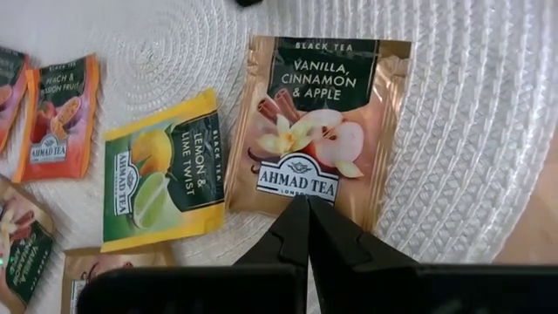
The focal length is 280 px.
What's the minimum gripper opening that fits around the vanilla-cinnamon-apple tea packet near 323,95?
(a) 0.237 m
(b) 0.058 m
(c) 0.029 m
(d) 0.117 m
(b) 0.058 m
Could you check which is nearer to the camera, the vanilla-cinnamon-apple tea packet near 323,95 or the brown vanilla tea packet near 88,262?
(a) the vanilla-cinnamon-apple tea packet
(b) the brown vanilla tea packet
(a) the vanilla-cinnamon-apple tea packet
